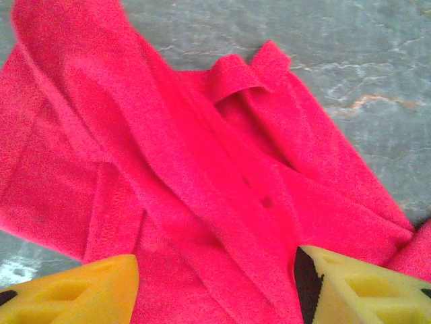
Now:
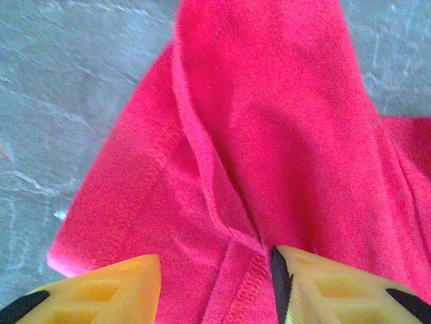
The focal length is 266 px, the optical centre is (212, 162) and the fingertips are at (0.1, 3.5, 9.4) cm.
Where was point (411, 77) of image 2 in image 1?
[201, 45]
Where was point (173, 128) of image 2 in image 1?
[34, 93]
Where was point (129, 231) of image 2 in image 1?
[14, 171]
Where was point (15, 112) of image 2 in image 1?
out of view
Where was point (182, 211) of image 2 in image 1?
[55, 153]
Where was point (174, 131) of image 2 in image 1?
[36, 95]
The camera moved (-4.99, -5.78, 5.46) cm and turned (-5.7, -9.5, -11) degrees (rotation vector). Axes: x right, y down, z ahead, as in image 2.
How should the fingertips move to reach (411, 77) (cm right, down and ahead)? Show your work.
Match in image 1: (201, 45)
Lens distortion: small
Without the rotation = (201, 45) rotated by (5.7, 9.5, 11) degrees = (272, 14)
Parallax in x = 272 - 411 = -139 px
Pixels from centre = 272 - 212 = 60 px
Depth = (focal length * move right - pixels from centre * move ahead) / parallax = (266 * (-4.99) - 60 * 5.46) / (-139) = (-1327.34 - 327.6) / (-139) = -1654.94 / (-139) = 11.9 cm
Right of the camera ≈ 9.1 cm
Down from the camera ≈ -3.8 cm
From the fingertips = (right, down, depth) - fingertips = (9.1, -3.8, 11.9) - (0.1, 3.5, 9.4) = (9.0, -7.3, 2.5) cm
Would the fingertips close on that exact spot? no
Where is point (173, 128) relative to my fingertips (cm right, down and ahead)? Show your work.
Match in image 1: (34, 93)
Lens distortion: small
Without the rotation = (34, 93) rotated by (5.7, 9.5, 11) degrees = (104, 44)
Parallax in y = 44 - 128 = -84 px
Pixels from centre = 44 - 162 = -118 px
Depth = (focal length * move down - pixels from centre * move ahead) / parallax = (266 * (-5.78) - (-118) * 5.46) / (-84) = (-1537.48 - (-644.28)) / (-84) = -893.2 / (-84) = 10.6 cm
Right of the camera = (x - centre x) * depth / focal length = (173 - 212) * 10.6 / 266 = -1.6 cm
Down from the camera = (y - centre y) * depth / focal length = (128 - 162) * 10.6 / 266 = -1.4 cm
From the fingertips = (right, down, depth) - fingertips = (-1.6, -1.4, 10.6) - (0.1, 3.5, 9.4) = (-1.7, -4.9, 1.2) cm
Would the fingertips close on that exact spot? no
